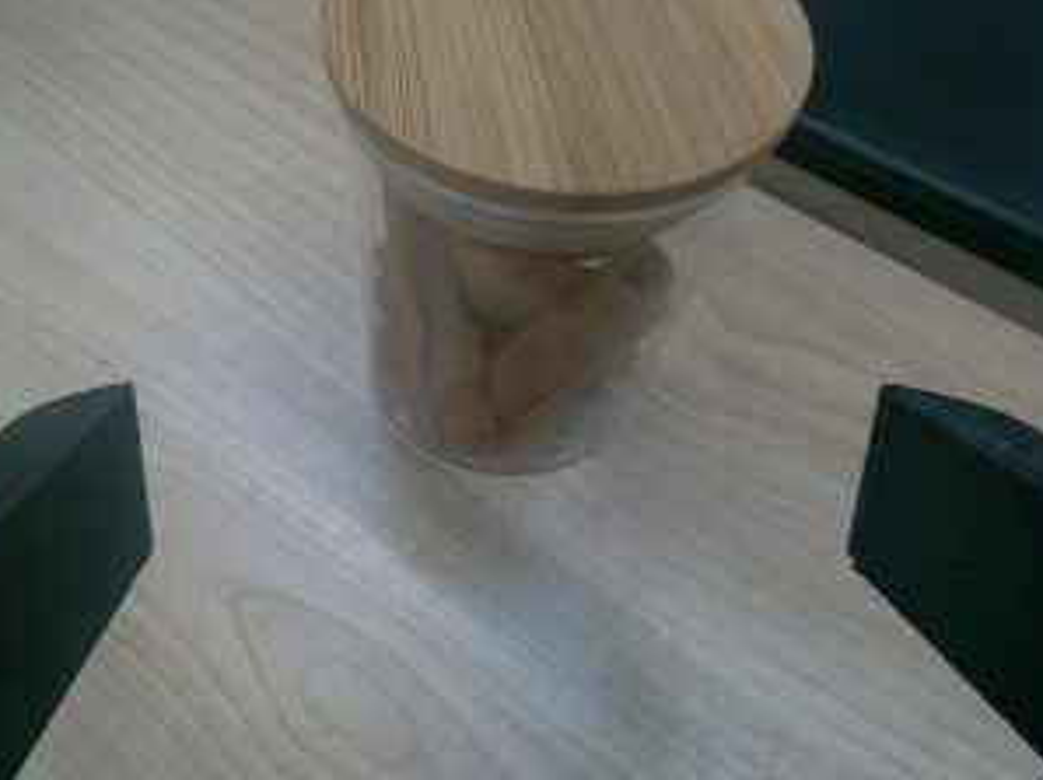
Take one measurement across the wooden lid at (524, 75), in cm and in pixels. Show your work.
Actual span: about 5.8 cm
Edges: (330, 75), (810, 75)
Span in the image = 810 - 330 = 480 px
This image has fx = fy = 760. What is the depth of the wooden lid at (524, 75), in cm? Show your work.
Depth = focal length * actual span / span in the image = 760 * 5.8 / 480 = 9.2 cm
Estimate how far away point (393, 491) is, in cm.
12.9
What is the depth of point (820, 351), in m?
0.144
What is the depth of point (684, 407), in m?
0.138
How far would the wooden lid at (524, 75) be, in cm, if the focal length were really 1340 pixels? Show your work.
Depth = focal length * actual span / span in the image = 1340 * 5.8 / 480 = 16.2 cm
